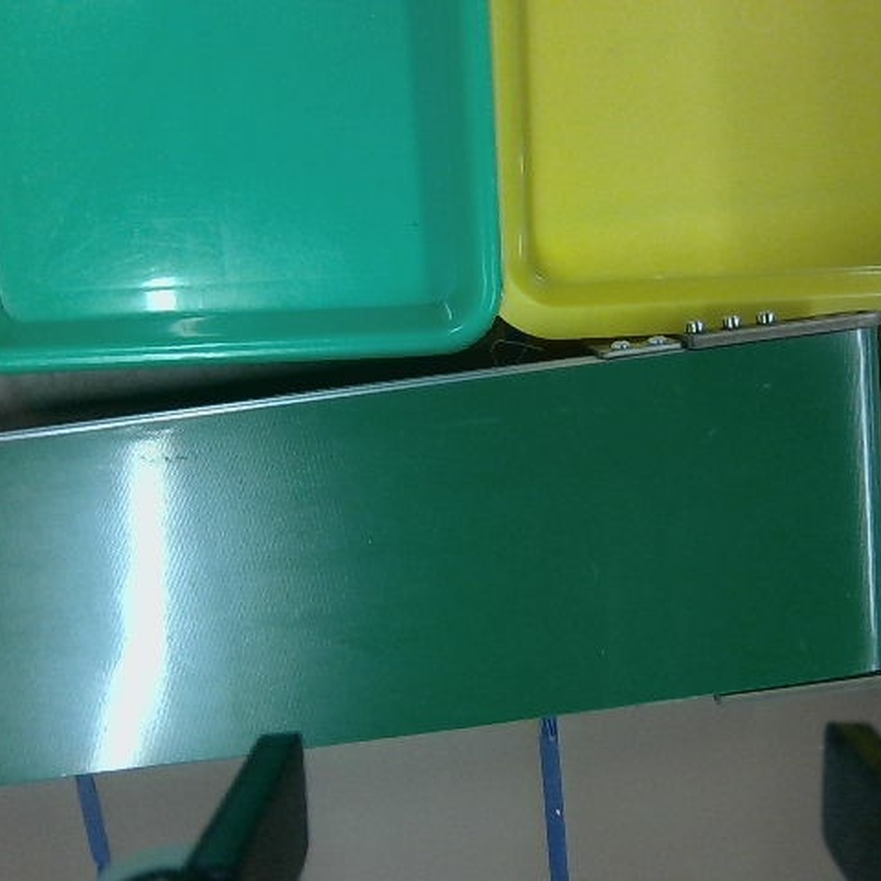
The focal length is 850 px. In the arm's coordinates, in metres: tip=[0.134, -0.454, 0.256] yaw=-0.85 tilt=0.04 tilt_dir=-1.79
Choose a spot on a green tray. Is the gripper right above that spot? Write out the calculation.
Green tray: at (167, 178)
Spot straight below the gripper: (515, 515)
Gap right in the image ≈ -0.151 m
Gap up in the image ≈ 0.146 m
Image right, in the arm's axes = (cos(yaw), sin(yaw)) = (cos(-0.85), sin(-0.85)) = (0.660, -0.751)
Image up, in the arm's axes = (-sin(yaw), cos(yaw)) = (0.751, 0.660)
Move = gap right * image right + gap up * image up = -0.151 * (0.660, -0.751) + 0.146 * (0.751, 0.660) = (0.010, 0.210) m
New position = tip + move = (0.134, -0.454) + (0.010, 0.210) = (0.144, -0.244) m
Distance to move = sqrt(0.010^2 + 0.210^2) = 0.210 m
Lined up (within 0.02 m)? 0.210 >= 0.02, so no
